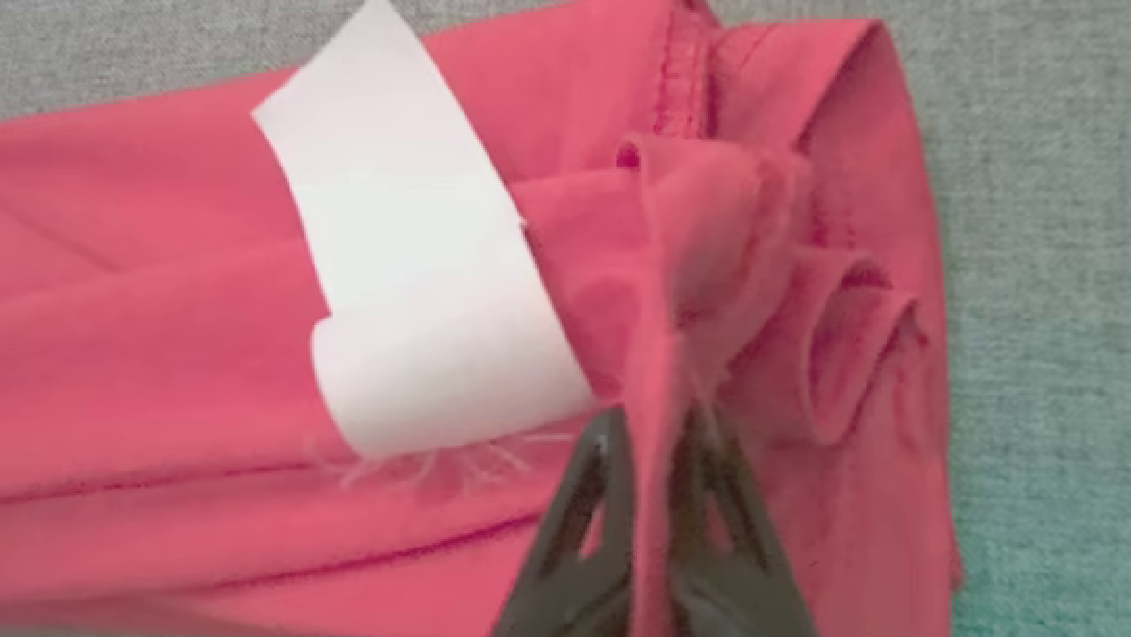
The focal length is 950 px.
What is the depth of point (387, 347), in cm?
10.9
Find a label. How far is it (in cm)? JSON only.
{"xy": [410, 245], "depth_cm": 11.6}
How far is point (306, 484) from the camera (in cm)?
12.1
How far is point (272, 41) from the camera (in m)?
0.168
